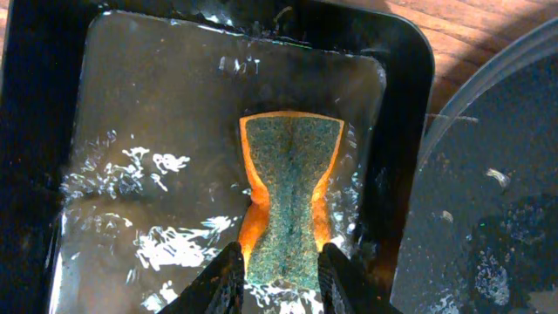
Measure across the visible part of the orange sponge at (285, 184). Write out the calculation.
Real size ≈ 8.1 cm
Opposite edges: (275, 282), (293, 112)
Apparent size = √((293 − 275)² + (282 − 112)²) = 171 px
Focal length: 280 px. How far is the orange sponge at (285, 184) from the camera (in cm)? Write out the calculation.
Distance from the camera = focal length × real size / apparent size = 280 × 8.1 / 171 = 13.3 cm
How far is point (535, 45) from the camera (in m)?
0.160
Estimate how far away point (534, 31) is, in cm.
15.5
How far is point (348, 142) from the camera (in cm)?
16.5
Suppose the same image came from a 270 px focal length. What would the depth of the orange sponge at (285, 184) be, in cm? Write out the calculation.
Distance from the camera = focal length × real size / apparent size = 270 × 8.1 / 171 = 12.8 cm
